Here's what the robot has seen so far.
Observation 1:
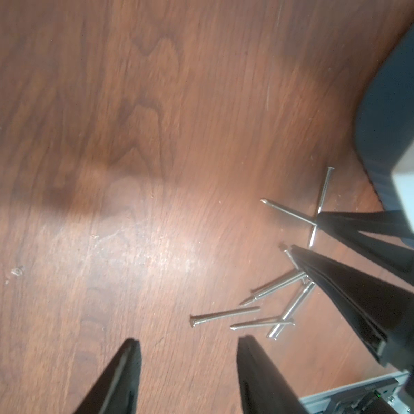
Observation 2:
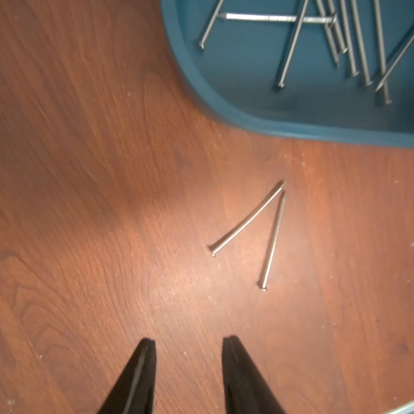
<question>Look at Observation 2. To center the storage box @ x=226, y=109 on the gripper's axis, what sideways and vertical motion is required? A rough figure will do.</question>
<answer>Roughly 1 centimeter right and 8 centimeters up.</answer>
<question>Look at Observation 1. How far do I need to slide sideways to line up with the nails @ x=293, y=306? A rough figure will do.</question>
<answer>Approximately 11 centimeters right.</answer>
